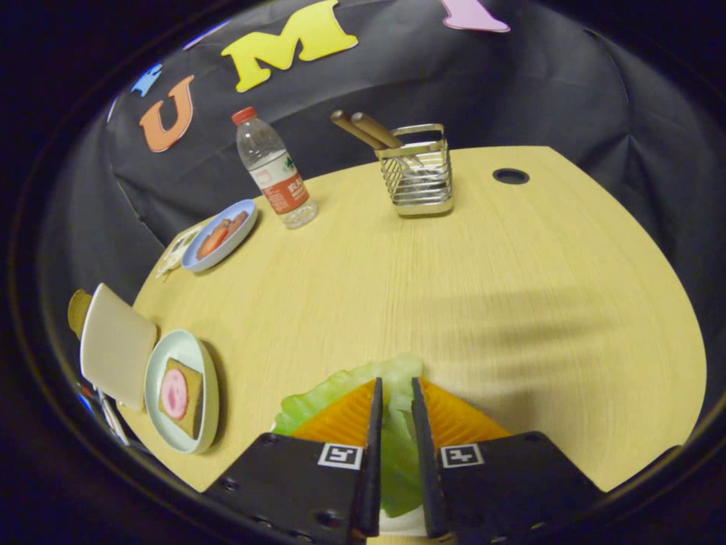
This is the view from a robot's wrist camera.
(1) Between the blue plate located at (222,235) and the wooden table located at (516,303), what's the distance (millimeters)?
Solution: 485 mm
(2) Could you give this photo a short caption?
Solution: Gripper over lettuce on a table
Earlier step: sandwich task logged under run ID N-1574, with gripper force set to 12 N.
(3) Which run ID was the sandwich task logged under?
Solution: N-1574
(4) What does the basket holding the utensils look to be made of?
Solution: Metal wire
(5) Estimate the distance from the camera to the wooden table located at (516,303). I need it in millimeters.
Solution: 160 mm
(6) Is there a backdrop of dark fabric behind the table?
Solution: Yes, there is
